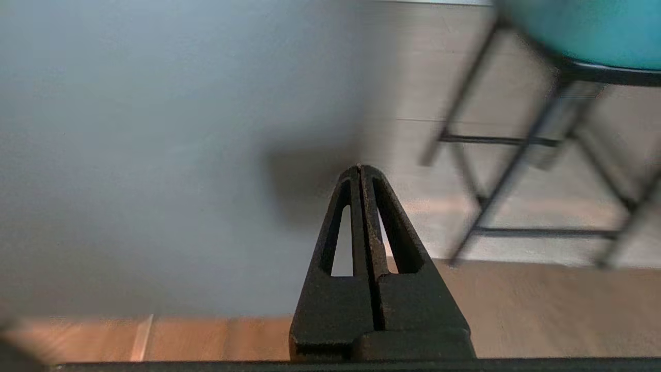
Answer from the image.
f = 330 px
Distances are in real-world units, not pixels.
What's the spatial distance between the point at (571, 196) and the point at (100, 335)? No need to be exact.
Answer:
Around 1407 mm.
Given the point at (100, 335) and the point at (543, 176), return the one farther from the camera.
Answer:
The point at (543, 176).
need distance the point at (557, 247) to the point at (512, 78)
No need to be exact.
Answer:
Around 999 mm.
